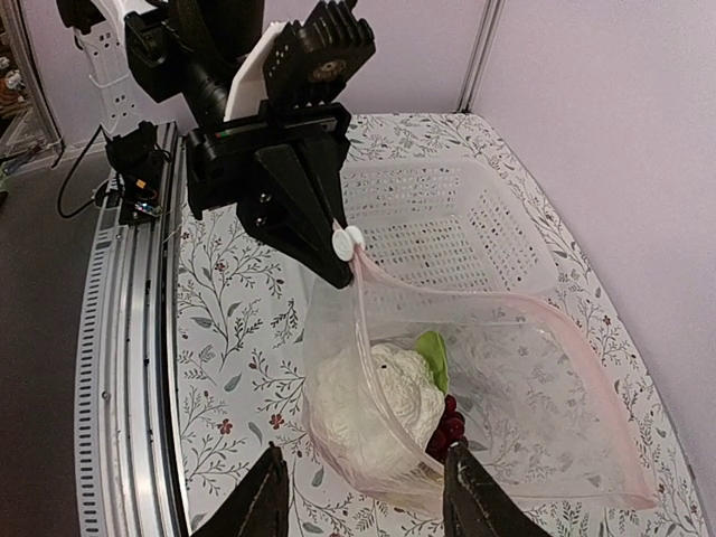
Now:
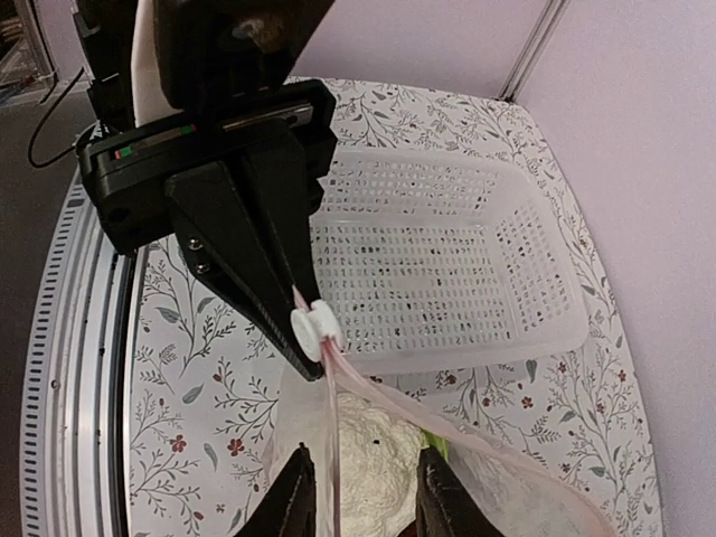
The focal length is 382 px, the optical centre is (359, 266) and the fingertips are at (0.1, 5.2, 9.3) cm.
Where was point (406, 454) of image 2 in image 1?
[411, 371]
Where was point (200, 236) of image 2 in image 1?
[273, 187]
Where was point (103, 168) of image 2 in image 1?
[208, 142]
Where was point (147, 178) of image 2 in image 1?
[240, 150]
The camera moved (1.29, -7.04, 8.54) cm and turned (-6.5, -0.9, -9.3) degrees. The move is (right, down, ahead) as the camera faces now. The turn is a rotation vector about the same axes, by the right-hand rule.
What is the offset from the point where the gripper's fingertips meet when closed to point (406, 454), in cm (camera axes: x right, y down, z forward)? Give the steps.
Match in image 1: (411, 371)
Lens distortion: too large to triangulate
Depth by eye ~ 21.6 cm
Right of the camera ~ 2.9 cm
Down from the camera ~ 11.7 cm
Offset = (right, down, depth) - fingertips = (2.9, 11.7, 21.6) - (0.1, 5.2, 9.3) = (2.8, 6.5, 12.3) cm
Between the fingers? no
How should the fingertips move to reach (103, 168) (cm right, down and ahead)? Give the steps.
Match in image 1: (208, 142)
Lens distortion: too large to triangulate
Depth by eye ~ 9.9 cm
Right of the camera ~ -8.1 cm
Down from the camera ~ -3.1 cm
Offset = (right, down, depth) - fingertips = (-8.1, -3.1, 9.9) - (0.1, 5.2, 9.3) = (-8.2, -8.3, 0.6) cm
Between the fingers? no
